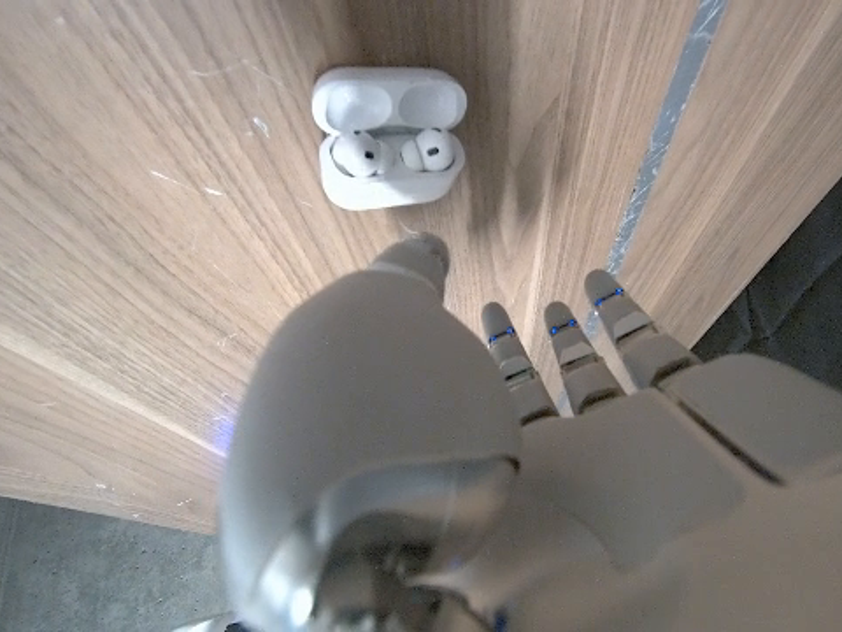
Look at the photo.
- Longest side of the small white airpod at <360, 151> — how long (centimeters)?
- 2.3 cm.
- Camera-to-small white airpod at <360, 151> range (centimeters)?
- 15.0 cm.
